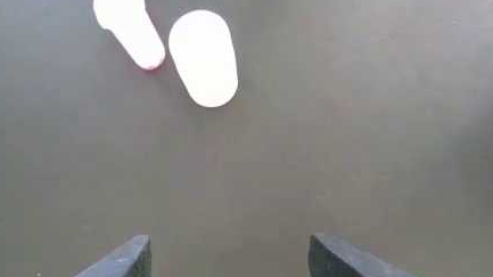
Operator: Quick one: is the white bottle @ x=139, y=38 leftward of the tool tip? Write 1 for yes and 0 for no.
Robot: 1
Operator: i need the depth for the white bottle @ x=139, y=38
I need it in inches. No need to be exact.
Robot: ~9 in
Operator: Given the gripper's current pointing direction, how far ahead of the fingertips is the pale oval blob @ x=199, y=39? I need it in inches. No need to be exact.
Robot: ~4 in
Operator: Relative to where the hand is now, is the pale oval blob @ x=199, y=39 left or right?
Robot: left
